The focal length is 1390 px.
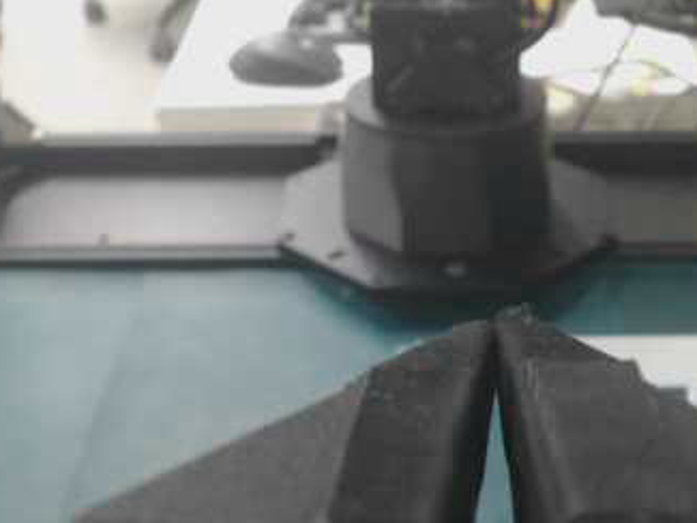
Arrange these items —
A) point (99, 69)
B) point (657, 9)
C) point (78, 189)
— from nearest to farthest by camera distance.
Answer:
point (78, 189), point (657, 9), point (99, 69)

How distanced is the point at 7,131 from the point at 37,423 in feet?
1.10

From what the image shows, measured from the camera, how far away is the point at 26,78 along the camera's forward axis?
285.7 centimetres

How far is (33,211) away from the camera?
895mm

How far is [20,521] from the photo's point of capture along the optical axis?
2.011 feet

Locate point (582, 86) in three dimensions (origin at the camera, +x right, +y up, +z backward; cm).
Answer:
(18.6, 13.9, -110.4)

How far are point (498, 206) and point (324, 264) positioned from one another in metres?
0.10

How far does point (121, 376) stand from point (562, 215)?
27.2cm

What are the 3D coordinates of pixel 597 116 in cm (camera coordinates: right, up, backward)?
(19.6, 11.5, -109.7)

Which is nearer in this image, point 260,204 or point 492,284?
point 492,284

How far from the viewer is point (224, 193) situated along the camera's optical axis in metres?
0.91

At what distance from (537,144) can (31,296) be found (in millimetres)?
295

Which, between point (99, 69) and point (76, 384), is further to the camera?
point (99, 69)

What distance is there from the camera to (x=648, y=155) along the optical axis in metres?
0.92

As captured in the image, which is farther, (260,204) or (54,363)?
(260,204)

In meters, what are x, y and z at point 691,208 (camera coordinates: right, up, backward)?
(0.214, 0.033, -0.859)

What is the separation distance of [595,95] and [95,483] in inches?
23.13

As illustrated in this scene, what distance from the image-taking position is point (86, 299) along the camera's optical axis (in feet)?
2.58

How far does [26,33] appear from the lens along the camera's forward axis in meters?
3.10

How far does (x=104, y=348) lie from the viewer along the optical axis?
74.0 cm

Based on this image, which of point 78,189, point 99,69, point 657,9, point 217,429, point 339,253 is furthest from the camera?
point 99,69

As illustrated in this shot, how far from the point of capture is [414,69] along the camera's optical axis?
76.8cm

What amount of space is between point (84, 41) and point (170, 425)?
247.2cm
